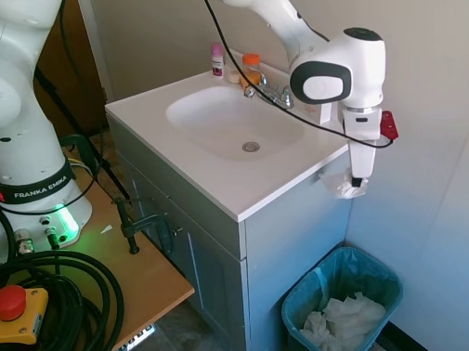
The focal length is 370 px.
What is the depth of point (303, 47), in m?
0.681
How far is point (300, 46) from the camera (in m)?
0.692
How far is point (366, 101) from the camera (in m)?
0.667
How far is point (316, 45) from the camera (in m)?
0.682
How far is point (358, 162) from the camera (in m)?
0.674
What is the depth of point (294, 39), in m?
0.714
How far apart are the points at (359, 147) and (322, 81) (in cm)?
13.9
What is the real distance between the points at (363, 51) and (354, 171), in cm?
21.7
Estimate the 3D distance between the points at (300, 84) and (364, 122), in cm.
13.6
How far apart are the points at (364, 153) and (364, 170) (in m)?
0.035
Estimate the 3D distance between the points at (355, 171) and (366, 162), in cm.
2.7
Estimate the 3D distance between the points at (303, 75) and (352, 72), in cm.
8.6
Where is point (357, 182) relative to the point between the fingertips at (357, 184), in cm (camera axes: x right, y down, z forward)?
-0.3, -0.6, -1.5
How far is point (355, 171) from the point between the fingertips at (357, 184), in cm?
15.2
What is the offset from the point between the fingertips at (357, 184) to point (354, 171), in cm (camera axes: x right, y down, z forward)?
-3.2, -3.8, -14.3
